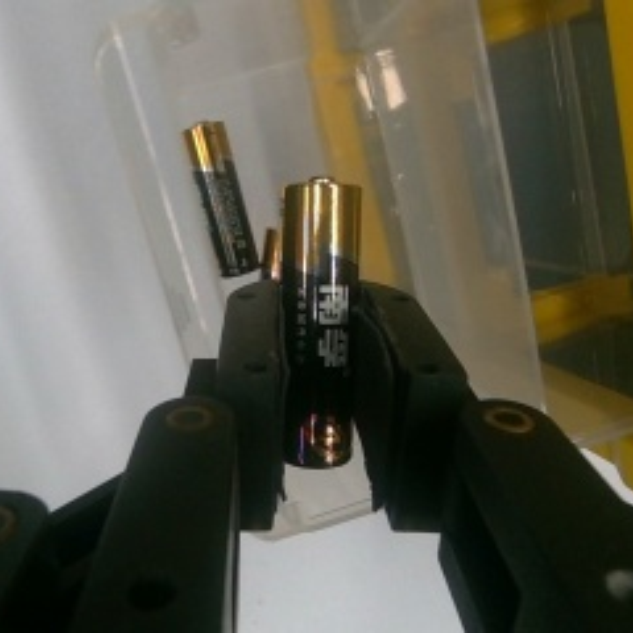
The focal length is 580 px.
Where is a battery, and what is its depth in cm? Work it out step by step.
Position in the image: (320, 333)
Endpoints: (312, 468), (323, 178)
Size in pixels = √((323 − 312)² + (468 − 178)²) = 290 px
Actual size ≈ 5.4 cm
Distance = focal length × actual size / size in pixels = 580 × 5.4 / 290 = 10.8 cm
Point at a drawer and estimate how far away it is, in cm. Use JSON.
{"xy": [452, 199], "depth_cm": 19.2}
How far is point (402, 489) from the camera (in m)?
0.082
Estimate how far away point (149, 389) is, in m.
0.324
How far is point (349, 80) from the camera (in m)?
0.281
